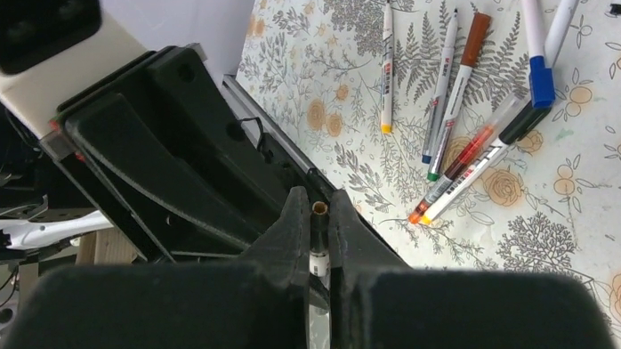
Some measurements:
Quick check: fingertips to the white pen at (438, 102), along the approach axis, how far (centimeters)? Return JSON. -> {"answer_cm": 15.9}
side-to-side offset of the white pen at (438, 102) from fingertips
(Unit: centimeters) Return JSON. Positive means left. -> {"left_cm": -9.7}
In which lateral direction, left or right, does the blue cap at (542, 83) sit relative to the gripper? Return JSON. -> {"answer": "right"}
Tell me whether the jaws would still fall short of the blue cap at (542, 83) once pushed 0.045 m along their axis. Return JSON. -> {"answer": true}
